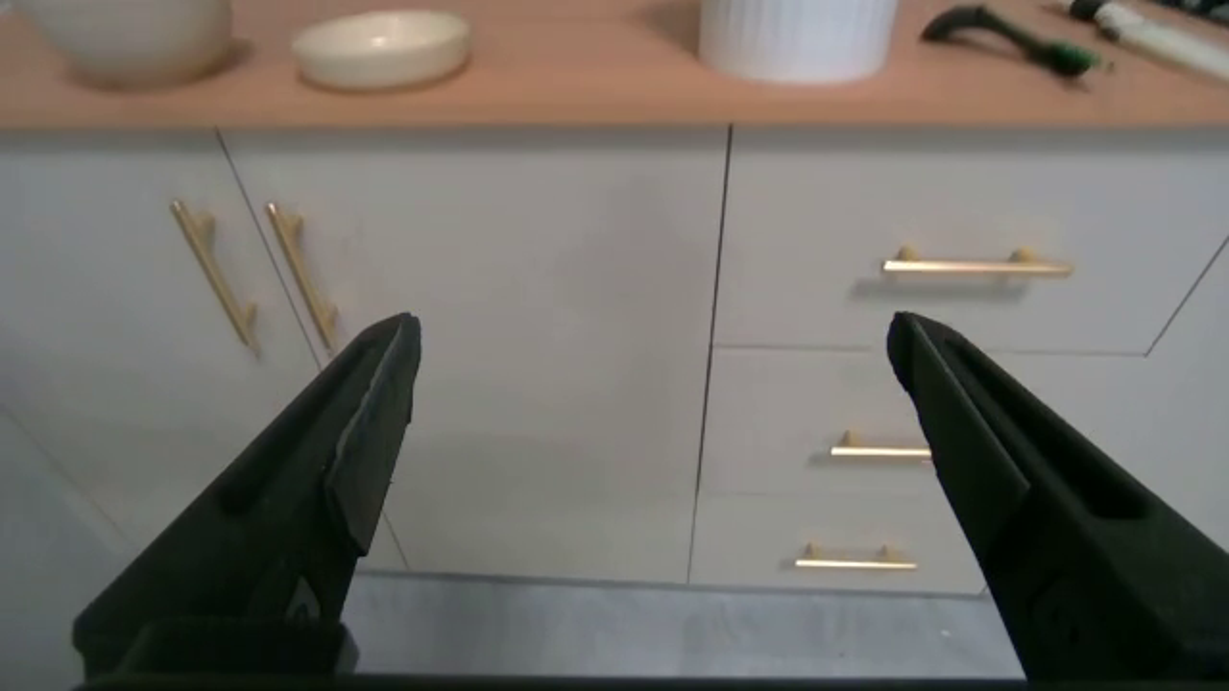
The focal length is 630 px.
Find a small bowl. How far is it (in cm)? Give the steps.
Pixel: (398, 48)
Opposite edges: (292, 50), (467, 50)
Span in the image = 467 - 292 = 175 px
Real span ≈ 12.1 cm
Depth = focal length × real span / span in the image = 630 × 12.1 / 175 = 43.6 cm
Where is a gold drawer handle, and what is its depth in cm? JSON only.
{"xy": [194, 221], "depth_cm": 51.6}
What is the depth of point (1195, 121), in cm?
42.3
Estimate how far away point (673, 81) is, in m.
0.44
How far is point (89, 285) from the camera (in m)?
0.58
